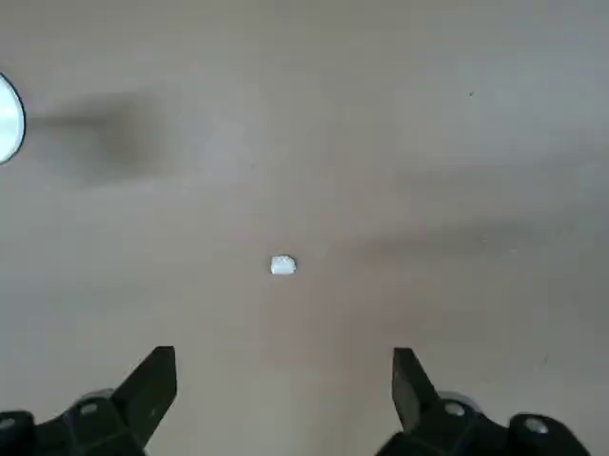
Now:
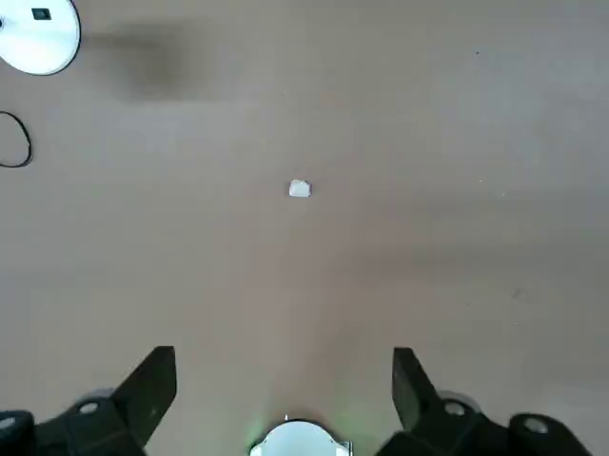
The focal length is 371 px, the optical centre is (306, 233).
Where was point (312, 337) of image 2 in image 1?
[312, 426]
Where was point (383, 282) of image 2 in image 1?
[387, 361]
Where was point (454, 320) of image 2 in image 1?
[474, 398]
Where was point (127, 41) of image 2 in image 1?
[80, 120]
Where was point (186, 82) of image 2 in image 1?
[147, 158]
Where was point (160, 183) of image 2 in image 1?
[128, 270]
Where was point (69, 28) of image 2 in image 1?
[17, 113]
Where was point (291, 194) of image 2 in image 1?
[273, 272]
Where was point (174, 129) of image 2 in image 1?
[138, 210]
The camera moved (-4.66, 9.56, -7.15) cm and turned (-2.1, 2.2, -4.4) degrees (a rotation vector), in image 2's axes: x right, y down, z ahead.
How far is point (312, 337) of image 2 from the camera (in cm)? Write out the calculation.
Same point in image 1: (312, 426)
Lens distortion: small
With the camera's turn undone = (312, 426) rotated by (2.1, -2.2, 4.4) degrees = (284, 409)
Shift in y = 409 - 337 = 72 px
Pixels from centre = 409 - 233 = 176 px
Depth = (focal length · move down - pixels from centre · move ahead) / shift = (371 · 9.56 - 176 · (-7.15)) / 72 = (3546.76 - (-1258.4)) / 72 = 4805.16 / 72 = 66.7 cm
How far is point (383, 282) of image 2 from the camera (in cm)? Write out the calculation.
Same point in image 1: (387, 361)
Lens distortion: small
With the camera's turn undone = (387, 361) rotated by (2.1, -2.2, 4.4) degrees = (362, 350)
Shift in y = 350 - 282 = 68 px
Pixels from centre = 350 - 233 = 117 px
Depth = (focal length · move down - pixels from centre · move ahead) / shift = (371 · 9.56 - 117 · (-7.15)) / 68 = (3546.76 - (-836.55)) / 68 = 4383.31 / 68 = 64.5 cm
